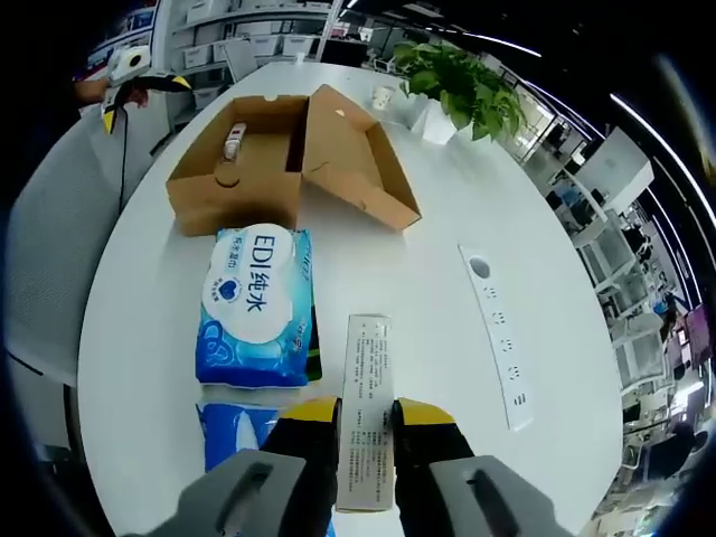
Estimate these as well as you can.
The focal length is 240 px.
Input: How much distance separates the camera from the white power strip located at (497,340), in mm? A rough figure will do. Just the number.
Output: 291
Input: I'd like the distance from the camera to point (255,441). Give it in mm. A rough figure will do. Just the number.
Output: 121
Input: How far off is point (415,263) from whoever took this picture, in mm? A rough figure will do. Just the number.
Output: 310
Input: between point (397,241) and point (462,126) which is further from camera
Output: point (462,126)
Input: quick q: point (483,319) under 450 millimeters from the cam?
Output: Yes
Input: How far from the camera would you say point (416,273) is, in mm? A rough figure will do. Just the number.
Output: 303
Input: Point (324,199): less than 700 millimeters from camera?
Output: Yes
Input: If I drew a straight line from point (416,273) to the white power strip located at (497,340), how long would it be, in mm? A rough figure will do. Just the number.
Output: 150
